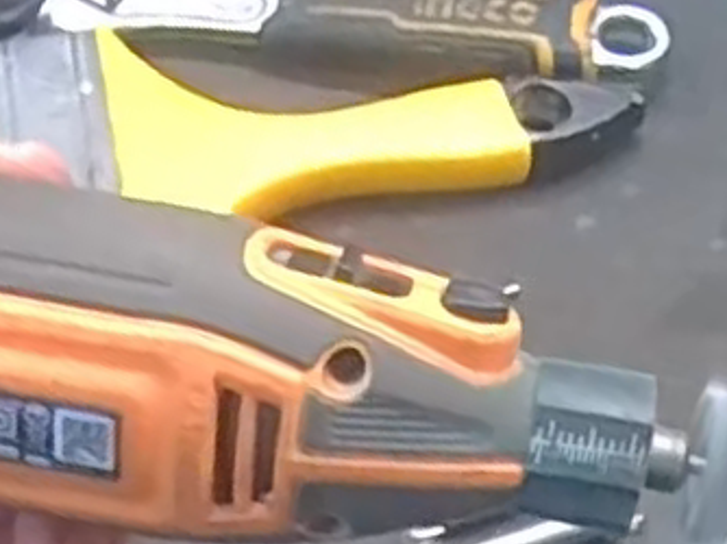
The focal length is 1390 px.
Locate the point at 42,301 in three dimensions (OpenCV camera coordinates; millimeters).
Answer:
(-46, 4, 203)

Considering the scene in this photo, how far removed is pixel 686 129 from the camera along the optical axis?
0.382m

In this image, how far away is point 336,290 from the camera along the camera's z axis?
20.9cm

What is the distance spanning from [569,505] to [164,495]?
0.062 meters

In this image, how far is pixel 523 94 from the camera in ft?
1.218

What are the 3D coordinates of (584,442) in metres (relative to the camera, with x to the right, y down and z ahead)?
(0.033, 0.026, 0.207)

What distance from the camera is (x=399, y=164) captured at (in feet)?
1.176

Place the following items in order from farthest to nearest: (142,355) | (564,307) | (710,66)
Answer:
(710,66)
(564,307)
(142,355)

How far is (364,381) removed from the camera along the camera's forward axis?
205mm

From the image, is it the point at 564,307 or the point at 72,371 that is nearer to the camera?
the point at 72,371

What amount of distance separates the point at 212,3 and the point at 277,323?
0.688 feet

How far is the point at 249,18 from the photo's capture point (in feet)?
1.288

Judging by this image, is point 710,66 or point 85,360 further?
point 710,66

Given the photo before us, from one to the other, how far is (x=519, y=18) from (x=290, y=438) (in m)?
0.209

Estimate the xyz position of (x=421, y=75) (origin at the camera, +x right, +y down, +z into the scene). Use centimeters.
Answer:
(1.5, -5.2, 37.5)

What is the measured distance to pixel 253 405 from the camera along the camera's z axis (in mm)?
204

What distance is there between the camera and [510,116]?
1.197 feet

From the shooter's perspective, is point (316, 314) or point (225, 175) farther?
point (225, 175)

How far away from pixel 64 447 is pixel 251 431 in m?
0.028

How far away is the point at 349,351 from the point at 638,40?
21.3 centimetres

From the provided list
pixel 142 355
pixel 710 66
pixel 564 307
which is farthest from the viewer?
pixel 710 66

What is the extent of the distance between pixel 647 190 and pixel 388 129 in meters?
0.071

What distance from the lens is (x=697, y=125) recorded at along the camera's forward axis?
15.05 inches
